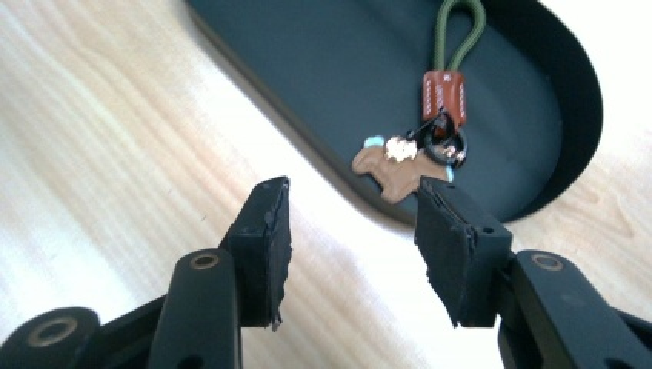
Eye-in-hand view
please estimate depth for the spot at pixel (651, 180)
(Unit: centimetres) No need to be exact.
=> 20 centimetres.
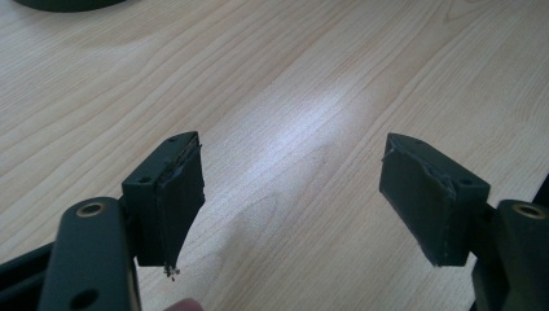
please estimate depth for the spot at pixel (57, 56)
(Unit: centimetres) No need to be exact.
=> 19 centimetres.
